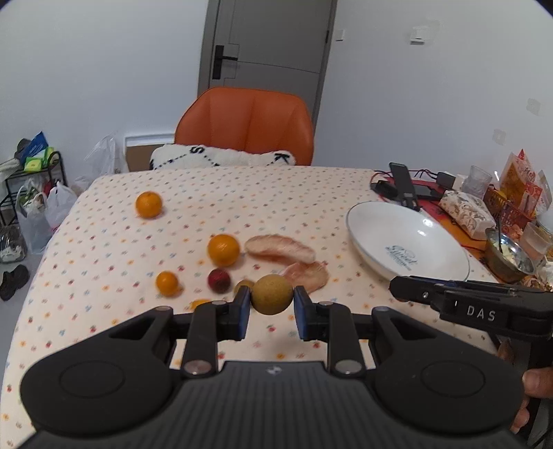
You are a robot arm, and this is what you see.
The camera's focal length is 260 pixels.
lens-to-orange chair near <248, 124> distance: 85 cm
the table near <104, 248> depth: 28 cm
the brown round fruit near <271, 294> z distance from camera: 15 cm
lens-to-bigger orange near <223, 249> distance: 28 cm
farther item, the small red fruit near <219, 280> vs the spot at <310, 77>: the spot at <310, 77>
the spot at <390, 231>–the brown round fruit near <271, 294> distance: 32 cm
